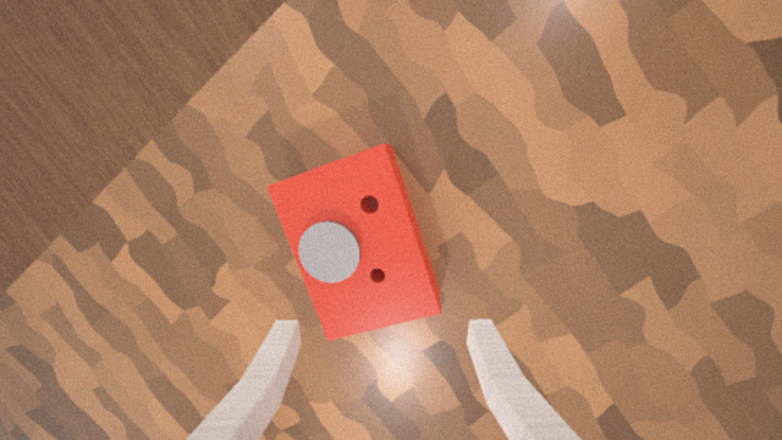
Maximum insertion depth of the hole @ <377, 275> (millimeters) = 19 mm
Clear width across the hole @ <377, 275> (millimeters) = 12 mm
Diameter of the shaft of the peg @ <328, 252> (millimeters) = 47 mm
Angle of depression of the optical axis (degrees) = 76 deg
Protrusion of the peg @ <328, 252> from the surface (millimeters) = 8 mm
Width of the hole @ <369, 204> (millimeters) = 14 mm
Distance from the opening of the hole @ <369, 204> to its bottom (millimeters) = 20 mm
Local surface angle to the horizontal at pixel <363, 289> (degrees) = 0 deg
